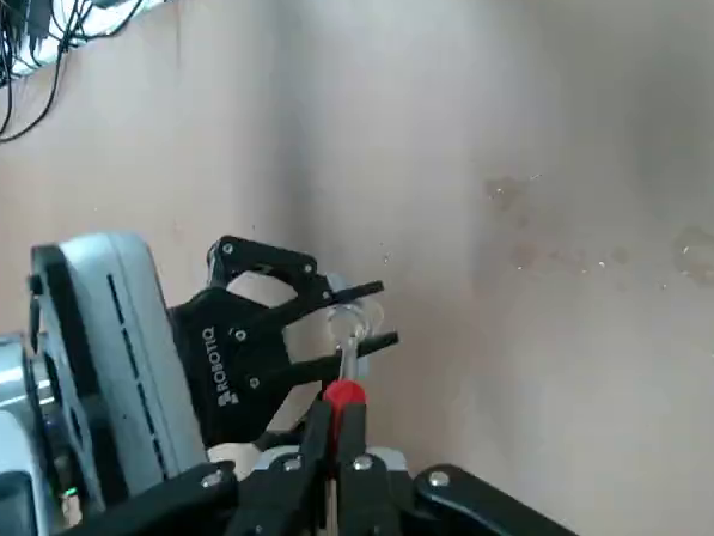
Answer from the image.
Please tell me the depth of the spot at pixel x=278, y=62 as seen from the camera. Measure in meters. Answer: 0.493 meters.
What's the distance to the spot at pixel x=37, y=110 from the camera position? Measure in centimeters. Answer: 77.0 centimeters.
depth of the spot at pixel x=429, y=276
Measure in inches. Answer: 16.5 inches.
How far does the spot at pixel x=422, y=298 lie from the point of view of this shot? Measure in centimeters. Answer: 42.5 centimeters.
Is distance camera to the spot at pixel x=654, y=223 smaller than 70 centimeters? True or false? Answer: True.
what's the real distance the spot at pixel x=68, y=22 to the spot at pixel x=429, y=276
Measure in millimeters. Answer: 686 millimeters.
